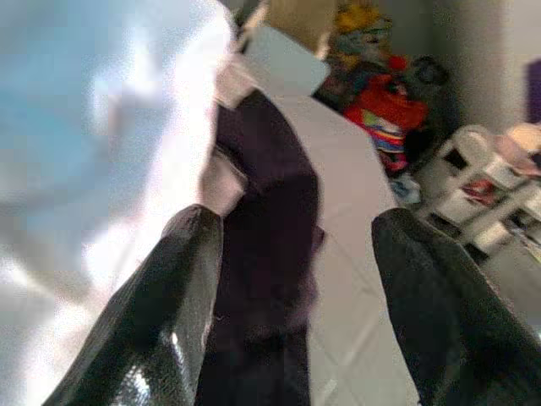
Q: So how far away from us is the surface at (x=436, y=250) in this picture (cm)?
A: 7.4 cm
Q: What's the length of the vector from the surface at (x=467, y=270) to the surface at (x=180, y=325) (cm)?
A: 5.7 cm
Q: From the camera, how far is the surface at (x=180, y=238) (cm)?
A: 7.7 cm
Q: depth from camera for the surface at (x=467, y=270)
Report lengths in cm.
A: 6.9 cm
Q: So how far away from us is the surface at (x=459, y=249) in this picture (cm)?
A: 7.5 cm
